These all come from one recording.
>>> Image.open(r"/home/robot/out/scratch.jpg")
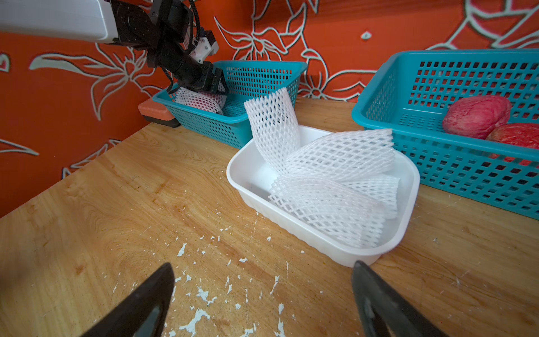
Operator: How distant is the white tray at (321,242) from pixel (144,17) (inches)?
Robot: approx. 18.0 inches
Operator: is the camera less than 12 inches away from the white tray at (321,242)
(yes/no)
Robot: yes
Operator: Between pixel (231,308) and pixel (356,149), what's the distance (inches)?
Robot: approx. 9.4 inches
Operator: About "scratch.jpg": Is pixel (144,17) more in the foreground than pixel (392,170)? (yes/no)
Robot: no
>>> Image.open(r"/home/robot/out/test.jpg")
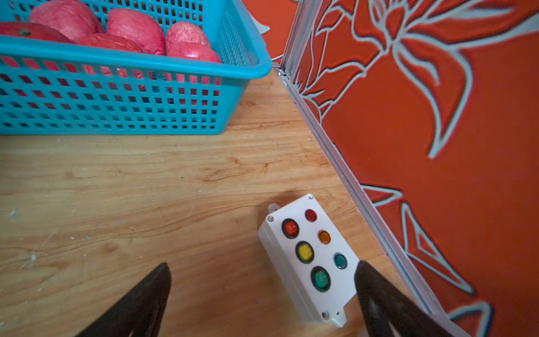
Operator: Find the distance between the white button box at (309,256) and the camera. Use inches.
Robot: approx. 6.1 inches
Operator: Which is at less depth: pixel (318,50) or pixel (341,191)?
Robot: pixel (341,191)
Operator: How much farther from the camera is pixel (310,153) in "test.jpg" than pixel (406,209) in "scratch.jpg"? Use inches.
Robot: 3.4 inches
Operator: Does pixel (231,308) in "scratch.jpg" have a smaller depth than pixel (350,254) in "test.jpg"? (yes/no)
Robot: no
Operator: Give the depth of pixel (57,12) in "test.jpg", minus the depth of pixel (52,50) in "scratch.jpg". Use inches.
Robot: -10.6 inches
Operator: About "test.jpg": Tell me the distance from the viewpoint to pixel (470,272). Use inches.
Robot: approx. 8.0 inches
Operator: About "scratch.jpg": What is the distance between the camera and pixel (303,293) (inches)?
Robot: approx. 8.7 inches
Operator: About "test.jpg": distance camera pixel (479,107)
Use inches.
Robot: approx. 7.5 inches
